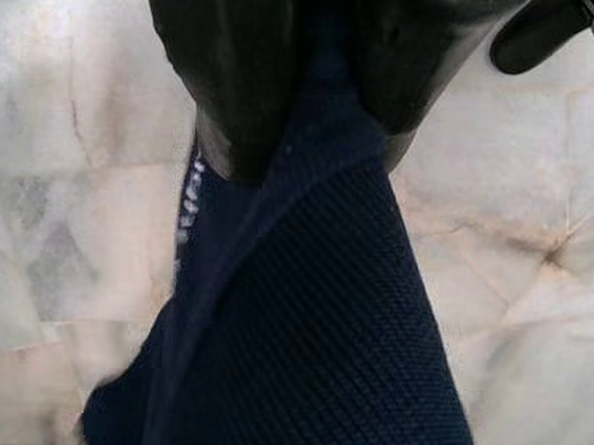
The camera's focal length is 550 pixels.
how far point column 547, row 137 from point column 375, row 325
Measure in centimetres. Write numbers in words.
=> seventy-five centimetres
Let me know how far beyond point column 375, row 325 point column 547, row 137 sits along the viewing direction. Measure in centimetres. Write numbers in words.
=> sixty-seven centimetres
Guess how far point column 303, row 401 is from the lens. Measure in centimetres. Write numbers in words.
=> six centimetres
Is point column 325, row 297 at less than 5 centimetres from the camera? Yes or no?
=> no
